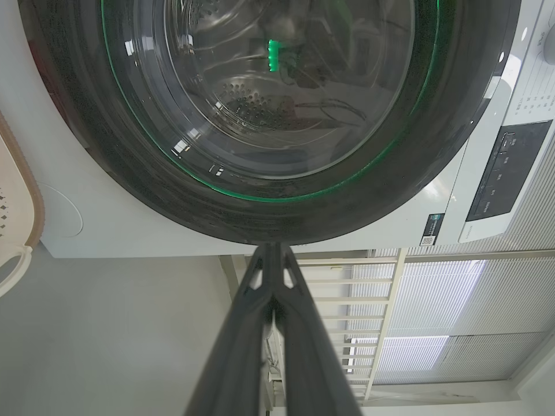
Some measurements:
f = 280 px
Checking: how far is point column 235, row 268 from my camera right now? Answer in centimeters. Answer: 163.6cm
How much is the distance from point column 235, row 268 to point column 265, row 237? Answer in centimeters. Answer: 128.2cm
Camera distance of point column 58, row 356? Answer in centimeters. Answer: 55.3cm
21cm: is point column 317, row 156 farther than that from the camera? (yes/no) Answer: yes
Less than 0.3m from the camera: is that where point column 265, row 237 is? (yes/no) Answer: no
